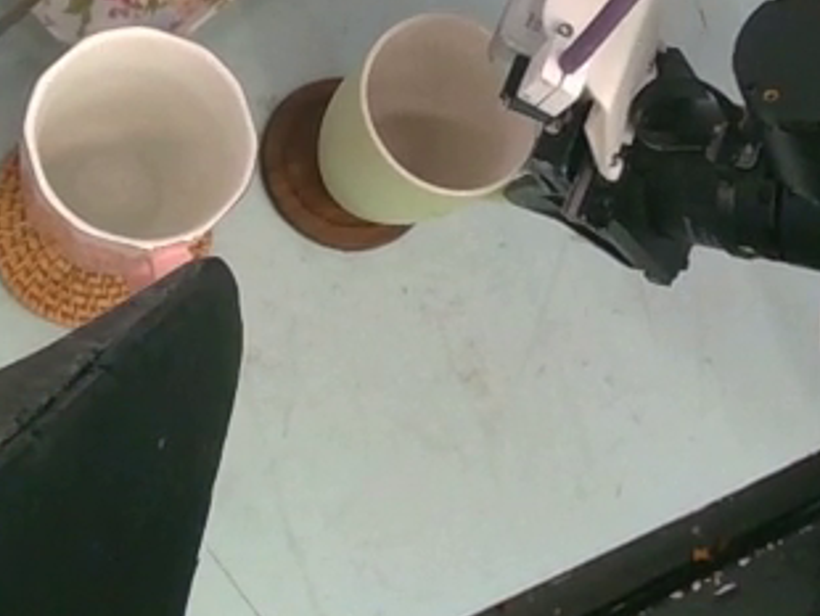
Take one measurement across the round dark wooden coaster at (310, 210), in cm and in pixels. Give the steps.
Real span ≈ 8.3 cm
Opposite edges: (286, 98), (354, 251)
Span in pixels = sqrt((354 - 286)^2 + (251 - 98)^2) = 167 px
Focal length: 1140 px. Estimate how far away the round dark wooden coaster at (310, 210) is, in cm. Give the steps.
Depth = focal length * real span / span in pixels = 1140 * 8.3 / 167 = 56.7 cm
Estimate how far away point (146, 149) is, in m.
0.51
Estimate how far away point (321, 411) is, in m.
0.54
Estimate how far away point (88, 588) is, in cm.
10.8
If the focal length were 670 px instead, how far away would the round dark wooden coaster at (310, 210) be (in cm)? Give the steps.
Depth = focal length * real span / span in pixels = 670 * 8.3 / 167 = 33.3 cm
